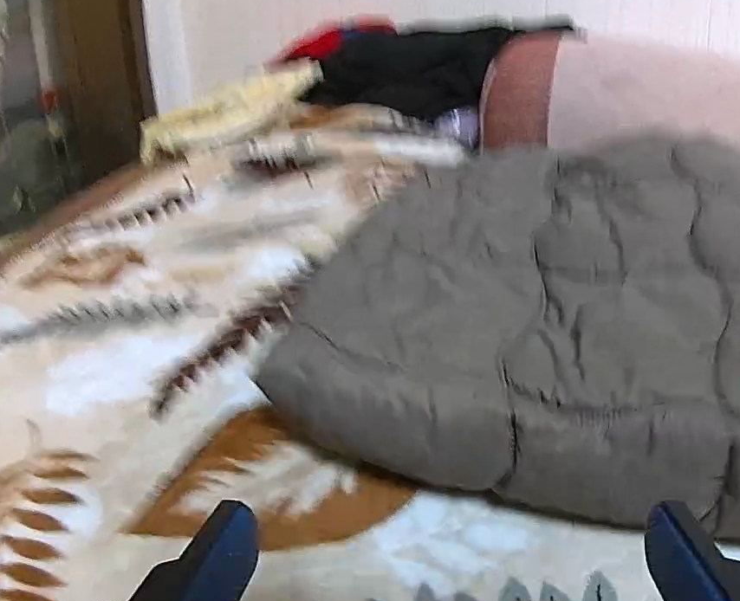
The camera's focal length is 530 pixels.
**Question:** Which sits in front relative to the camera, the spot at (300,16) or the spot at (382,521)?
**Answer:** The spot at (382,521).

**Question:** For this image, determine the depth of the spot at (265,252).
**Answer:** Around 18.0 inches.

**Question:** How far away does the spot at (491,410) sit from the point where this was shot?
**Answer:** Around 8.3 inches.

